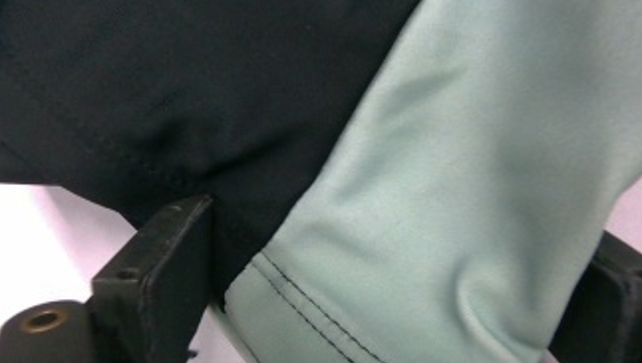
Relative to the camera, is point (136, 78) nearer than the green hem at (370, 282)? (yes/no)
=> no
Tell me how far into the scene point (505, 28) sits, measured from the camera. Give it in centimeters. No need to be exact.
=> 8 centimeters
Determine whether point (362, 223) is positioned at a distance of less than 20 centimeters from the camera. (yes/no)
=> yes
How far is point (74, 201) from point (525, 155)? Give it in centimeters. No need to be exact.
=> 10 centimeters
